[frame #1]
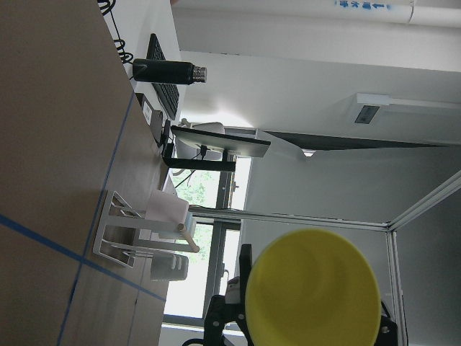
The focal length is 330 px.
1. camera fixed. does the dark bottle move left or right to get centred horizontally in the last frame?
right
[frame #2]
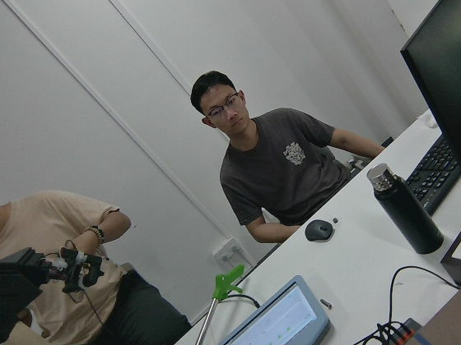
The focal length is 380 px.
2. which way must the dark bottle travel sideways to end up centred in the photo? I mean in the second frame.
left
